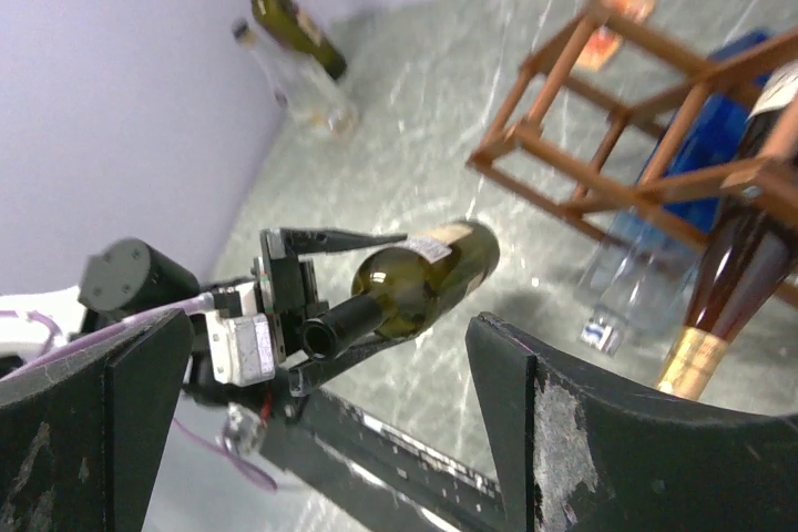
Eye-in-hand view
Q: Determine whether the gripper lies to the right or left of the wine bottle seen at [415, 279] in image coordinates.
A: left
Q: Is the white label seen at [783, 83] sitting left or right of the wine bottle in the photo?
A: right
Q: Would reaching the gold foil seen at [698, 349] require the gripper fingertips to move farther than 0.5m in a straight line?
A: no
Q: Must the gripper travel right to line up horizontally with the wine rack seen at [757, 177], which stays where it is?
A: yes
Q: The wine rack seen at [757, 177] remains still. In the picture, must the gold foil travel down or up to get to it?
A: up
